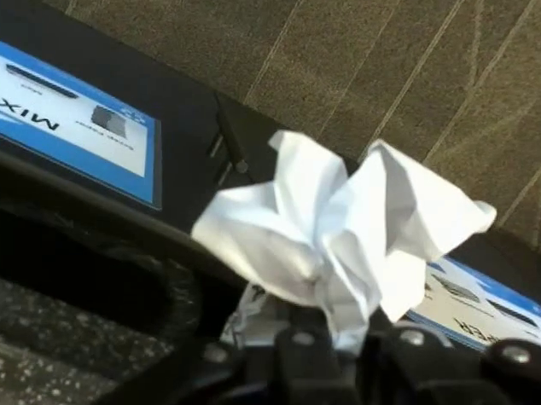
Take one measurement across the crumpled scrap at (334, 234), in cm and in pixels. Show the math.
Physical span ≈ 4.5 cm
Edge pixels: (285, 300), (398, 150)
Span in pixels = sqrt((398 - 285)^2 + (300 - 150)^2) = 188 px
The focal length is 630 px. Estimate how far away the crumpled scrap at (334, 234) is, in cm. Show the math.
Distance = focal length * physical span / span in pixels = 630 * 4.5 / 188 = 15.1 cm
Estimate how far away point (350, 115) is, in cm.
105.6
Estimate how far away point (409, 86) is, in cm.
104.7
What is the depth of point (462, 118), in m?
1.076
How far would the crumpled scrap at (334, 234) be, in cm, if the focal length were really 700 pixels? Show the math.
Distance = focal length * physical span / span in pixels = 700 * 4.5 / 188 = 16.8 cm
